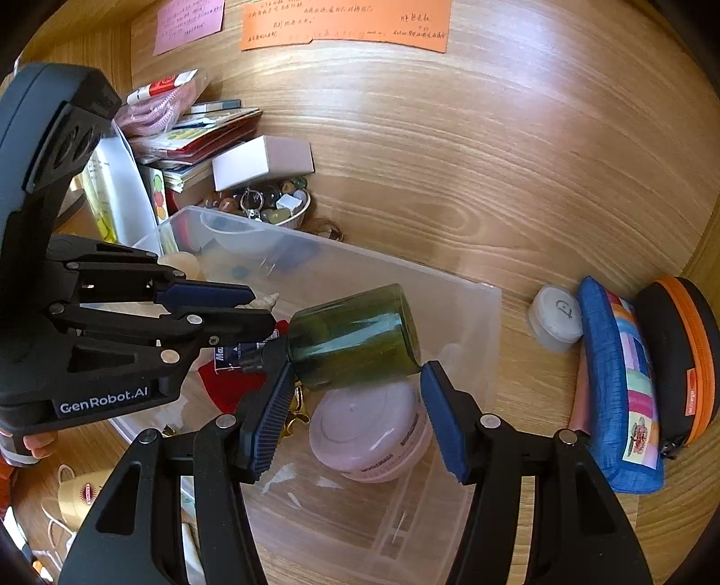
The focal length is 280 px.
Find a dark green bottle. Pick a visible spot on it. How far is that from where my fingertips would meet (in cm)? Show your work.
Where the fingertips would meet: pixel (357, 375), depth: about 12.9 cm
Dark green bottle: pixel (361, 338), depth: about 11.2 cm
Ahead = object depth - fingertip depth = 11.2 - 12.9 = -1.7 cm
Right of the fingertips: about 0.1 cm
Down from the fingertips: about -2.1 cm
Total distance = sqrt(ahead^2 + right^2 + down^2) = sqrt((-1.7)^2 + 0.1^2 + (-2.1)^2) = 2.7 cm
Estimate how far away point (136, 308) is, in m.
0.135
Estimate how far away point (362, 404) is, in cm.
12.3
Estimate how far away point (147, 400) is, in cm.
6.7
